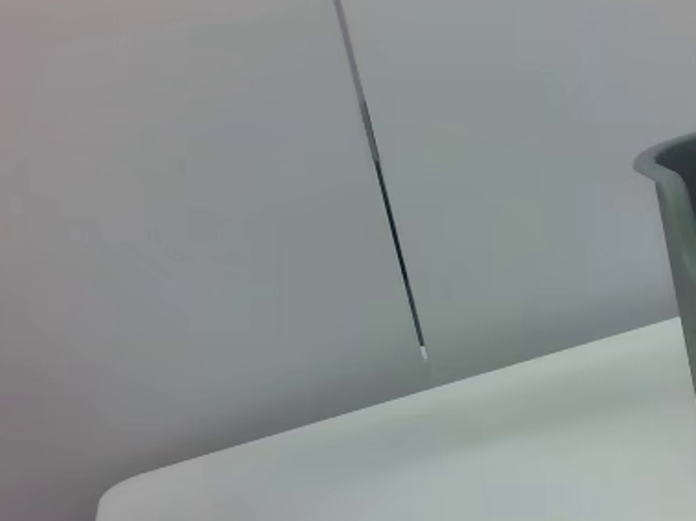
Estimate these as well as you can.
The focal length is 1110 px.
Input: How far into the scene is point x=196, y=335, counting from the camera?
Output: 82 centimetres or so.
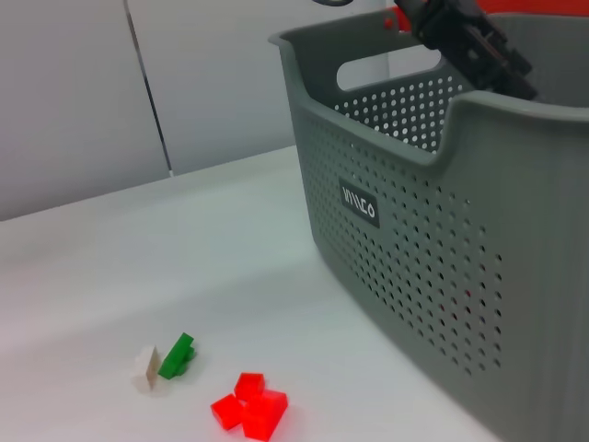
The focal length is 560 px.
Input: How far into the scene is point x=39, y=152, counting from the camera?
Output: 75 centimetres or so.
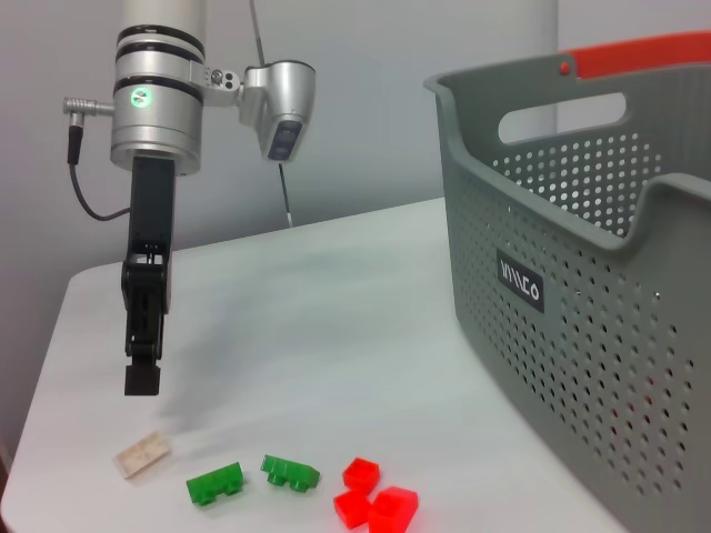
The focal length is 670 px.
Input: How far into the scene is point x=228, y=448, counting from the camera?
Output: 44 centimetres or so.
